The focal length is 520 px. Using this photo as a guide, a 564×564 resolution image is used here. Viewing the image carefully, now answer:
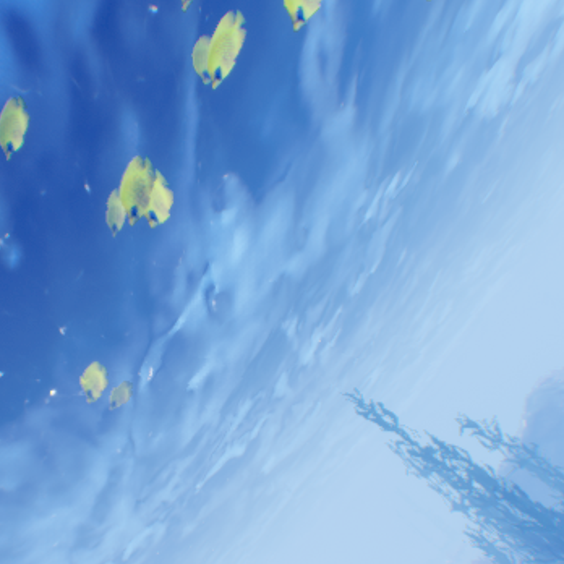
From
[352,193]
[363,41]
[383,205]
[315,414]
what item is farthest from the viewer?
[315,414]

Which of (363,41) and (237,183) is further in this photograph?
(363,41)

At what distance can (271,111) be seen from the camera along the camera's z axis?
1199 centimetres

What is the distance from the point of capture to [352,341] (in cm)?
2860

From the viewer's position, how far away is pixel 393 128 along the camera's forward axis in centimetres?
1760

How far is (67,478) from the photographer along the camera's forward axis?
12922mm

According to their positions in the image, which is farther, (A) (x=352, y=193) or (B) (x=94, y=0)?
(A) (x=352, y=193)

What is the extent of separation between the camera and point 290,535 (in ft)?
196

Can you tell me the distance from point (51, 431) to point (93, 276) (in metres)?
4.29

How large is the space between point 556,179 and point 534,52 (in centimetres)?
2820

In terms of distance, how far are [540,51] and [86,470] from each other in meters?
24.1

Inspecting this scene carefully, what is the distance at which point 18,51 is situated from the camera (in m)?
6.78

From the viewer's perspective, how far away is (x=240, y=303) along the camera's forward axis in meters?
15.7

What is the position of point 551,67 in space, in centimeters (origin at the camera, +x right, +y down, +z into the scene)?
(1164, -920, 2790)

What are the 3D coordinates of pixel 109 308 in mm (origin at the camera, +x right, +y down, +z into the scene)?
(-3751, 583, 10796)

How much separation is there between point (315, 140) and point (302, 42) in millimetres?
2821

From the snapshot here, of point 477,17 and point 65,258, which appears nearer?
point 65,258

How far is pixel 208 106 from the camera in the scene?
10.3 m

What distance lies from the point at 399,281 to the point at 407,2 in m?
16.4

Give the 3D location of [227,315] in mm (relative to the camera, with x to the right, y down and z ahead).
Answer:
(-1686, 1045, 15428)

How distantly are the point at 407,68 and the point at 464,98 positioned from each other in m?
5.71

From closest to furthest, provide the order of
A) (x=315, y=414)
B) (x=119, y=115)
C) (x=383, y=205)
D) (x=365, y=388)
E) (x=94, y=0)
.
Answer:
(x=94, y=0)
(x=119, y=115)
(x=383, y=205)
(x=315, y=414)
(x=365, y=388)

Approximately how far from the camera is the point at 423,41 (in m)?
16.1
